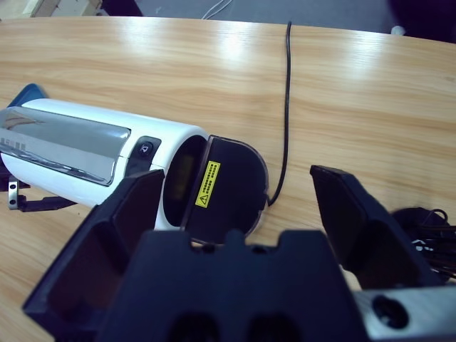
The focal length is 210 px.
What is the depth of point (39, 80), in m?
0.53
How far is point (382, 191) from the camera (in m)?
0.33
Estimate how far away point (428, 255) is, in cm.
28.4
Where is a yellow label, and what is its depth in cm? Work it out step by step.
Position in the image: (203, 199)
Edges: (201, 206), (214, 161)
Size in the image = √((214 - 201)² + (206 - 161)²) = 47 px
True size ≈ 4.5 cm
Depth = focal length · true size / size in the image = 210 · 4.5 / 47 = 20.1 cm
